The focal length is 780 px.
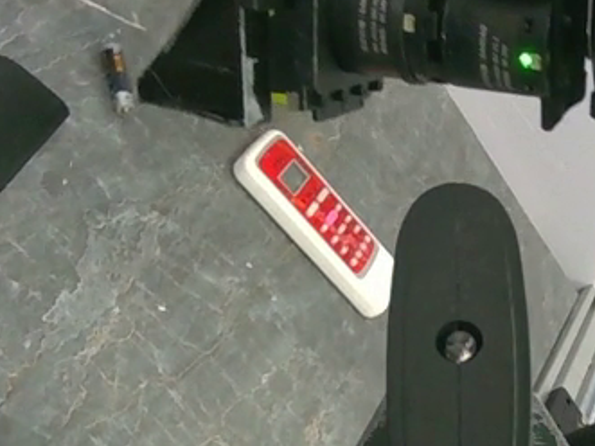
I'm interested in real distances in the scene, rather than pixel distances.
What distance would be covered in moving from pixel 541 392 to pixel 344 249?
249mm

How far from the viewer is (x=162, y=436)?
376 millimetres

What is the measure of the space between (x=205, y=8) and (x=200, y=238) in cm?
13.1

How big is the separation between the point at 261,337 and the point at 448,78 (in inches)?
7.27

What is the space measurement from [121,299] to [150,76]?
0.359ft

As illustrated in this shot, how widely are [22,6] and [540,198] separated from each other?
530mm

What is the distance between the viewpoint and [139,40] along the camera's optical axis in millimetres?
503

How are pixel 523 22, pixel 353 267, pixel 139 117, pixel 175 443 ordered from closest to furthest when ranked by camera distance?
pixel 523 22 < pixel 175 443 < pixel 139 117 < pixel 353 267

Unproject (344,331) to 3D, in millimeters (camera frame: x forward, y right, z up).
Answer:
(498, 30, -69)

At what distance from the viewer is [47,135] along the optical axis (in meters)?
0.415

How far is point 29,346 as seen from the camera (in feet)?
1.172

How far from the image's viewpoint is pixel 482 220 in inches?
3.45

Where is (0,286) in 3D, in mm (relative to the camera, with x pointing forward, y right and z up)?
(364, -122, -29)

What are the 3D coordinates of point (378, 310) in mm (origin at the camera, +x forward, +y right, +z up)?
(515, 54, -58)

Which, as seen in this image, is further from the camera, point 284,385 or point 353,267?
point 353,267

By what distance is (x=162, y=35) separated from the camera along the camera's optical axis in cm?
51.9

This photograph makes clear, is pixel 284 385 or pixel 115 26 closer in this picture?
pixel 284 385

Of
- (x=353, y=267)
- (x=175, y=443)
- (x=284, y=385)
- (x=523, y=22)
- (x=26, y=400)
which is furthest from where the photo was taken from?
(x=353, y=267)

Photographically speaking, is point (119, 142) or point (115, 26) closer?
point (119, 142)

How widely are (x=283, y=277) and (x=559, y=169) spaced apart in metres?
0.415

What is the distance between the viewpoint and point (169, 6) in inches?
21.22

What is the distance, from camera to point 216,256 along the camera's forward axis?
1.497ft

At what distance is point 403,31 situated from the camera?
345 mm
